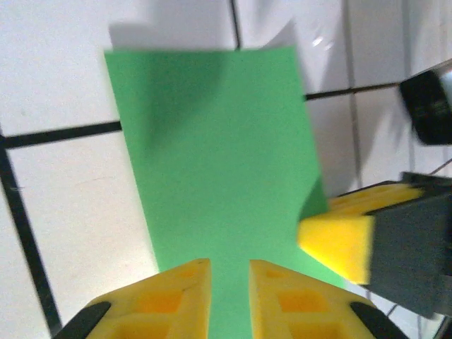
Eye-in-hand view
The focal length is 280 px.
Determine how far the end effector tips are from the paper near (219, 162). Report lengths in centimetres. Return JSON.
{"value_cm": 5.2}
